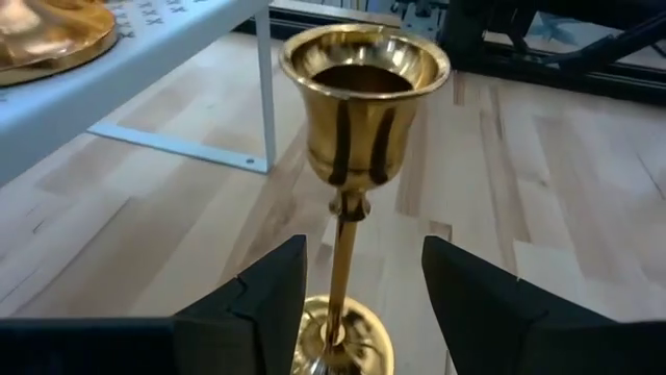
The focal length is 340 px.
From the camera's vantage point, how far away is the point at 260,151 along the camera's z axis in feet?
0.95

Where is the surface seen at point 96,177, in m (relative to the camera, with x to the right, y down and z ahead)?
(-0.182, -0.010, 0.254)

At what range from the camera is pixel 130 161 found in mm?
269

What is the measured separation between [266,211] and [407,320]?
119 millimetres

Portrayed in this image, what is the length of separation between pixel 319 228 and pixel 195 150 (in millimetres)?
132

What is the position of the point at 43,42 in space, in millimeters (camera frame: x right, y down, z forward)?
(-82, -42, 94)

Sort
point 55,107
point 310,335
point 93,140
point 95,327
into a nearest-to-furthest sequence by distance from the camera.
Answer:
point 95,327
point 55,107
point 310,335
point 93,140

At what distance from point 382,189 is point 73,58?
0.690ft

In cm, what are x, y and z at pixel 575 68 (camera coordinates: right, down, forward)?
(29.9, -15.2, 41.5)

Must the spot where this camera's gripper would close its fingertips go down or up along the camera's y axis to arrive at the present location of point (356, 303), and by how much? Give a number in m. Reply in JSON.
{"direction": "down", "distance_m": 0.043}

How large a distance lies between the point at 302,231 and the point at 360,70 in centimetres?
16.2

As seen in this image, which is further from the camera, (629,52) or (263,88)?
(629,52)

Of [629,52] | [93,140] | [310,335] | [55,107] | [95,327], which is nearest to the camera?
[95,327]

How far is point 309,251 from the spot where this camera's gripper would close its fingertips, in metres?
0.12

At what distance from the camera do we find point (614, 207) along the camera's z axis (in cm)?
27.2

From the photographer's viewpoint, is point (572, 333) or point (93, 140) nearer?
point (572, 333)

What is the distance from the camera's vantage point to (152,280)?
198 mm

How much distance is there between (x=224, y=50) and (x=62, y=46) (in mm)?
367

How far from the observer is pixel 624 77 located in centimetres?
41.6

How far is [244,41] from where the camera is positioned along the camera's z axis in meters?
0.46

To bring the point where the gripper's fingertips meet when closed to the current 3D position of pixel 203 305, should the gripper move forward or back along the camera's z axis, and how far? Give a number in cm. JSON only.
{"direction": "back", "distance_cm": 4.8}

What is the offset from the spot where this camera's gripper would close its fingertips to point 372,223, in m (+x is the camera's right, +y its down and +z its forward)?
(0.016, 0.004, 0.133)

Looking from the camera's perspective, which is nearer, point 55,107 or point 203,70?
point 55,107

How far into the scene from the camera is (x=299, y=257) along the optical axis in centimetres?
8.9

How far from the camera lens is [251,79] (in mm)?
378

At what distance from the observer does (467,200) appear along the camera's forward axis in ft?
0.88

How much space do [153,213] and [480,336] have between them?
0.746ft
